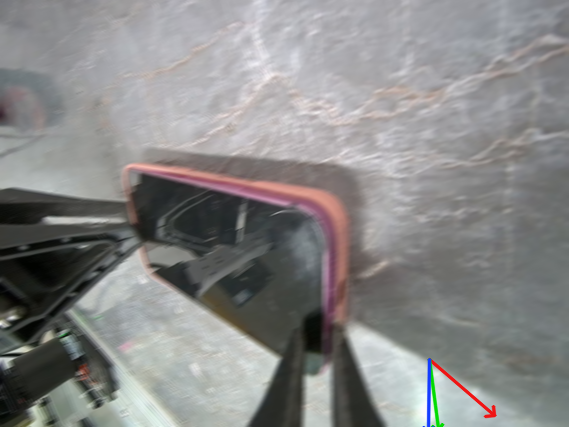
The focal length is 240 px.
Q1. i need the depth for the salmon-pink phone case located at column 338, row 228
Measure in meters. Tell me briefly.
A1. Its depth is about 0.086 m.

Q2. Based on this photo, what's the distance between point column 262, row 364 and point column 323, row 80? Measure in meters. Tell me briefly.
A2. Close to 0.152 m.

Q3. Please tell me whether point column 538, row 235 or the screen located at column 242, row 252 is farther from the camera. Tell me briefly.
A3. the screen located at column 242, row 252

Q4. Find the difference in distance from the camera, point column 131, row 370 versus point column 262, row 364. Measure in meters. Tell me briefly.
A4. Roughly 0.179 m.

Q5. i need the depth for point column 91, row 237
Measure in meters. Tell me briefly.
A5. Around 0.158 m.

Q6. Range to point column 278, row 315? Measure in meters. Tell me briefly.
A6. Roughly 0.107 m from the viewpoint.

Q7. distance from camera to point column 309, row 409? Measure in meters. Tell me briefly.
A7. Maybe 0.139 m.

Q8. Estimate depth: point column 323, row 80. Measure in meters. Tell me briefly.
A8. That's 0.082 m.

